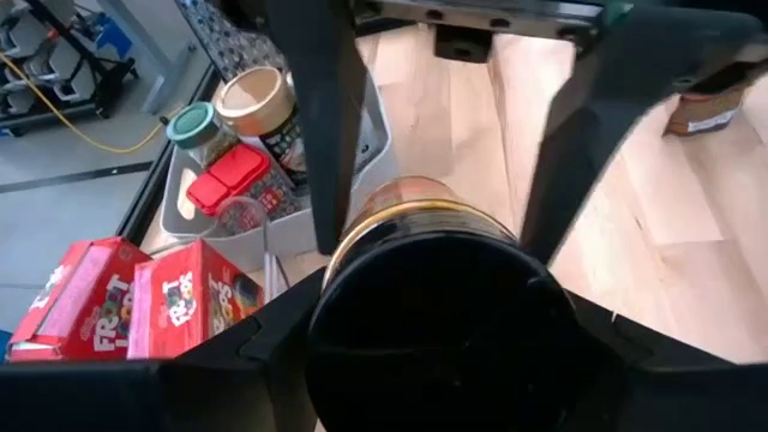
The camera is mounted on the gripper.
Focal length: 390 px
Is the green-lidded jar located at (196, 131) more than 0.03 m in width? yep
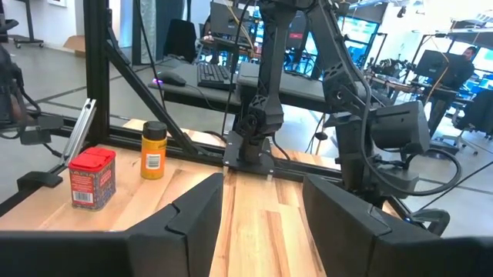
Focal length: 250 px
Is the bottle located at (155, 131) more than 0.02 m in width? yep
